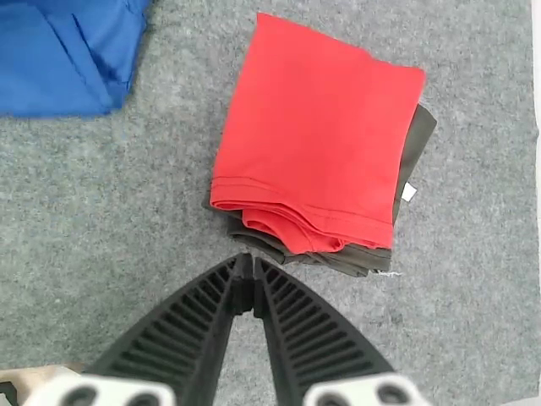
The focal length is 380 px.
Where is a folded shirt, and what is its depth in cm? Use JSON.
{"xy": [316, 160], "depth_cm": 28.4}
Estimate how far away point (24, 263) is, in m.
0.252
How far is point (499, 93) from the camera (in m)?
0.421
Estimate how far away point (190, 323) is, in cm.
9.6
